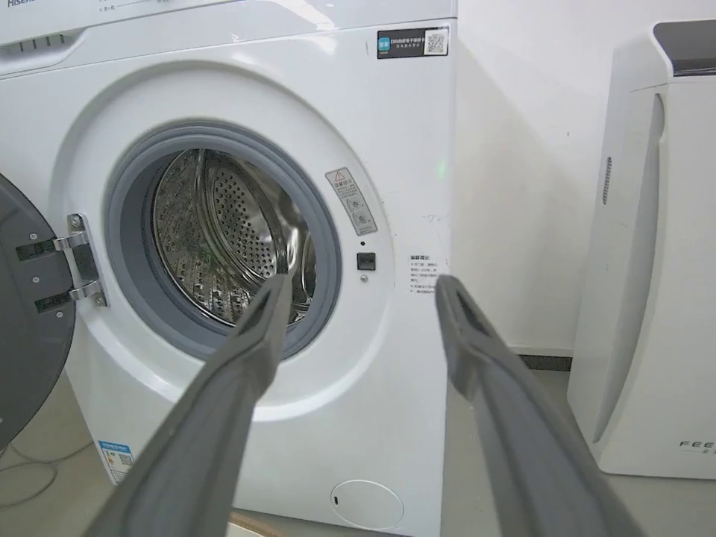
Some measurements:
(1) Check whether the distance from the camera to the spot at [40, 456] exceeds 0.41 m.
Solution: Yes
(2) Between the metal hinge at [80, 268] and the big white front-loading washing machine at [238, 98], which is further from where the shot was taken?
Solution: the metal hinge
